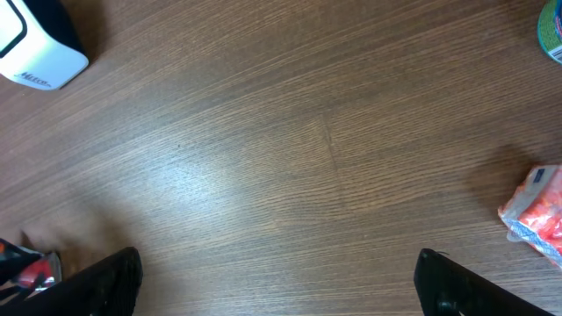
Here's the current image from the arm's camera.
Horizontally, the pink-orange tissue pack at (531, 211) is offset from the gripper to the right.
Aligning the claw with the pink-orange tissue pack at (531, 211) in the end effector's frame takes 7.0 inches to the right and 1.8 inches down.
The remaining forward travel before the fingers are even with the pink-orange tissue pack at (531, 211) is 3.7 inches.
